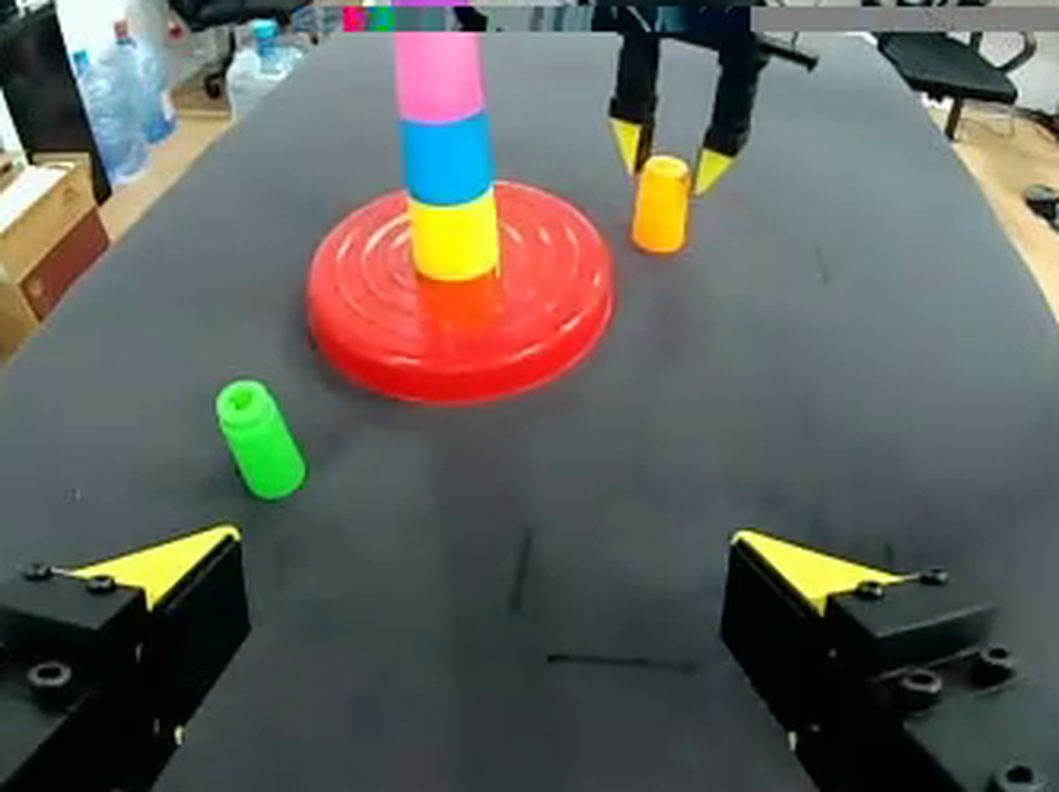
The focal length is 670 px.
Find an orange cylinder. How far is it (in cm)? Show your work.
Location: (663, 182)
Edges: (661, 157), (661, 252)
Size in pixels = 252 - 157 = 95 px
Actual size ≈ 6.1 cm
Distance = focal length · actual size / size in pixels = 670 · 6.1 / 95 = 43.0 cm
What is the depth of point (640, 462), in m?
0.299
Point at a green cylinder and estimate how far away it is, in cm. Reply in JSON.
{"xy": [265, 453], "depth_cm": 26.7}
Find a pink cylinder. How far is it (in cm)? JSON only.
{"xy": [437, 62], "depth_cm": 28.0}
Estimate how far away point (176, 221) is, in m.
0.485
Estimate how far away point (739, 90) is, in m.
0.328
